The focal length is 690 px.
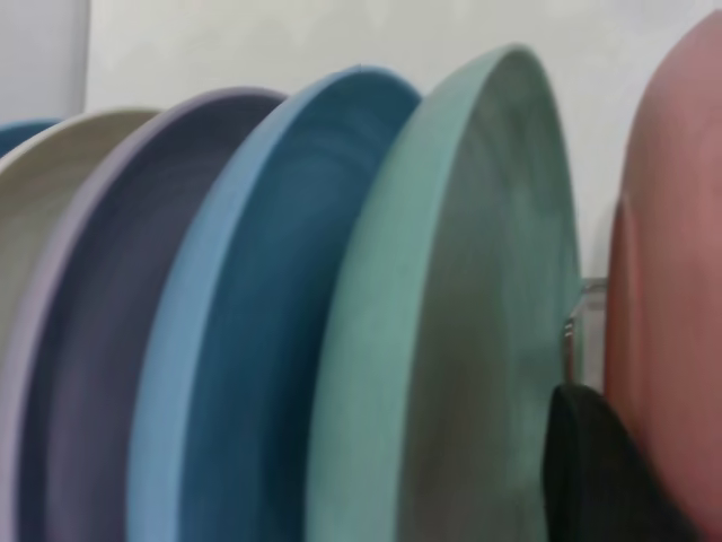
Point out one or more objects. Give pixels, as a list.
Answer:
- pink plate [677,317]
- teal-green plate [474,317]

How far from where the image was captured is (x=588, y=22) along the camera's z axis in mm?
242
